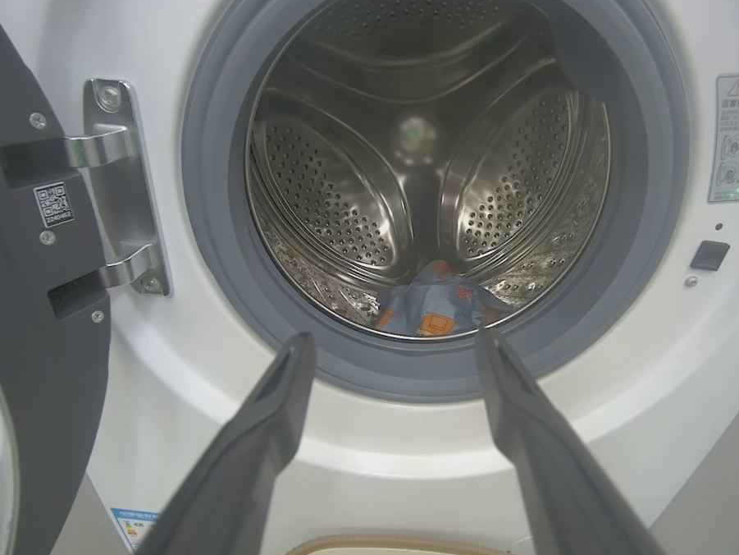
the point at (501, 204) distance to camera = 23.3 inches.
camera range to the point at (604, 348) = 12.3 inches.
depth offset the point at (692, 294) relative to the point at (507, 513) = -4.6 inches.
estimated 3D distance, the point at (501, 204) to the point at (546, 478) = 22.5 inches.
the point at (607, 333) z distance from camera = 12.0 inches.
